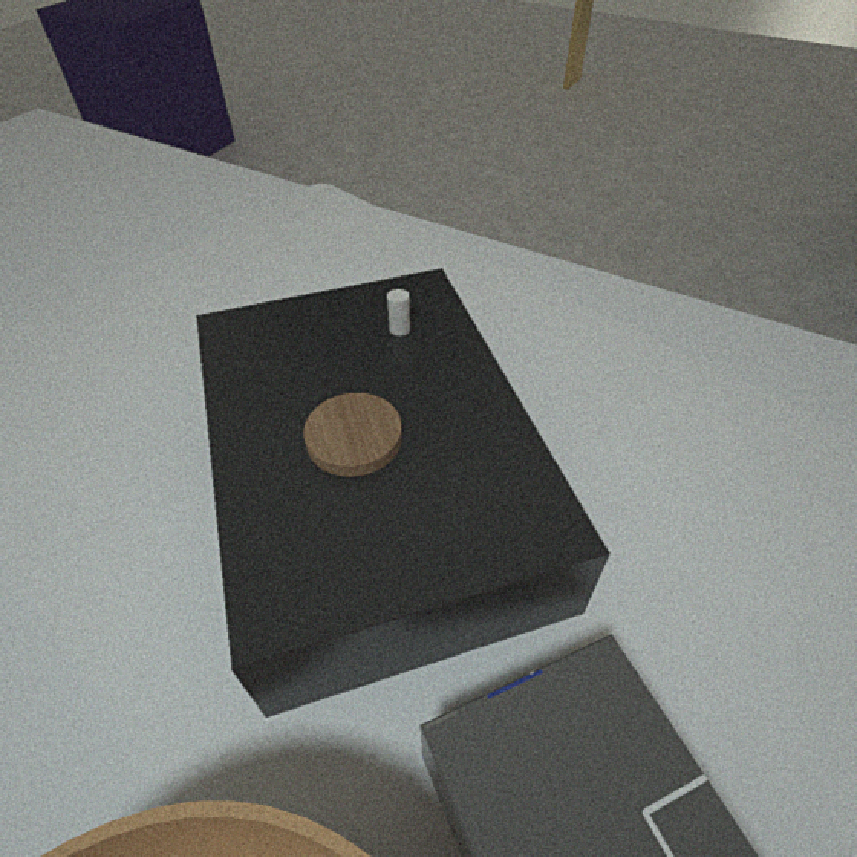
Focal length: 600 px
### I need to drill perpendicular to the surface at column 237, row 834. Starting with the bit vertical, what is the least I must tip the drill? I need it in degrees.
80 deg

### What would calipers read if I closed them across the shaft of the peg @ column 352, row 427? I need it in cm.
4 centimetres

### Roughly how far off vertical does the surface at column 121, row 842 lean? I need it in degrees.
3 deg

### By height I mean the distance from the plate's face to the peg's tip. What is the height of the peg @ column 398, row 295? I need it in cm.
2 centimetres

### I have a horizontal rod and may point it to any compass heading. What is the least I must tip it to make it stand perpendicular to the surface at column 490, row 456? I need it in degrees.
90 deg

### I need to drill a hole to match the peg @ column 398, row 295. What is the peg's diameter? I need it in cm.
1 centimetre

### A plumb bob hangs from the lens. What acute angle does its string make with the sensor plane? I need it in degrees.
49 deg

